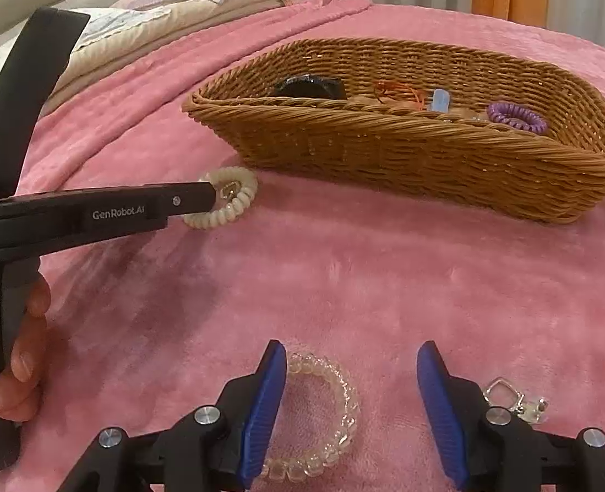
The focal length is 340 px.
Which is the closer of the two, point (230, 435) or the basket near (410, 149)?
Closer: point (230, 435)
Which is the closer of the two, point (509, 424) or point (388, 346)?
Closer: point (509, 424)
Which is the closer of the two, point (538, 441) or point (225, 371)?
Closer: point (538, 441)
Which is the closer of the two, point (319, 26) or point (87, 360)?
Closer: point (87, 360)
Compute the norm of the vector from point (319, 26) to the basket near (410, 149). (in millimetres) A rough figure will do.
708 mm
